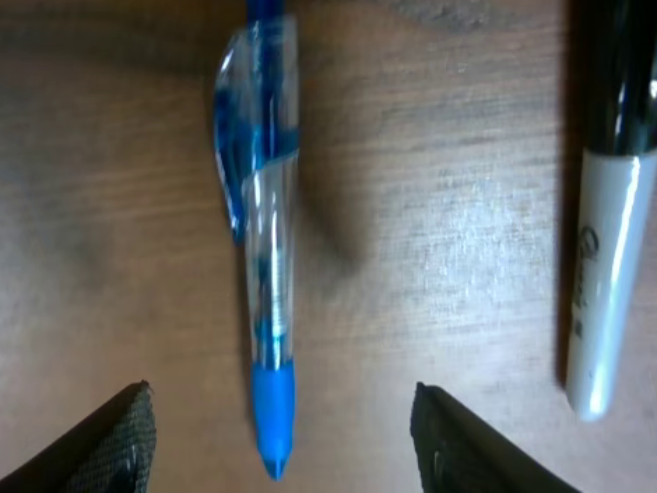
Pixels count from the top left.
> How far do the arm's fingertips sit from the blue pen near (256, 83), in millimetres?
Something like 64 mm.
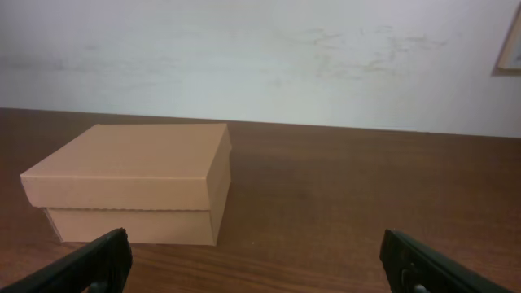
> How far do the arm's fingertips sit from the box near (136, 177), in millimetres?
Something like 208 mm.
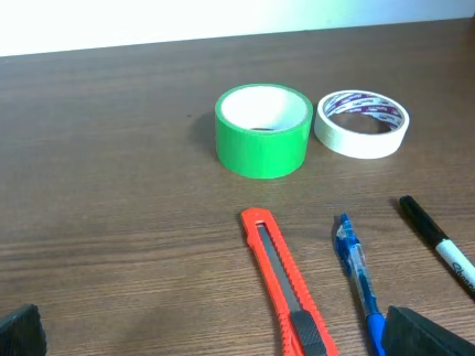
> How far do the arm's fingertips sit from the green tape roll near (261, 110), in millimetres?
Something like 308 mm.
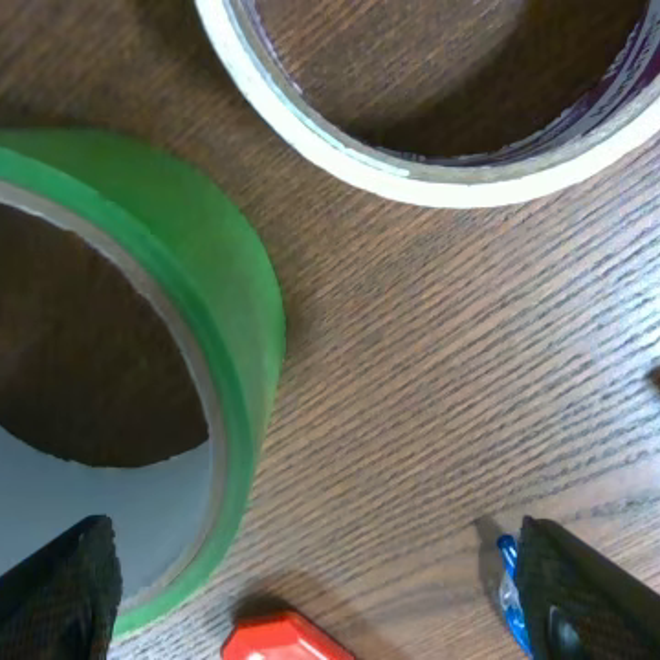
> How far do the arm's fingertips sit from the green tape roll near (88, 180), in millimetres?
Something like 65 mm.
